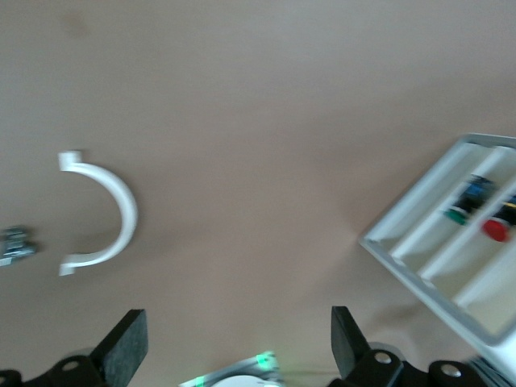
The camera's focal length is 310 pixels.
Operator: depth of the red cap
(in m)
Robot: The depth is 0.432 m.
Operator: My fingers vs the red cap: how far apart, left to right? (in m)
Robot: 0.336 m right to line up with the red cap.
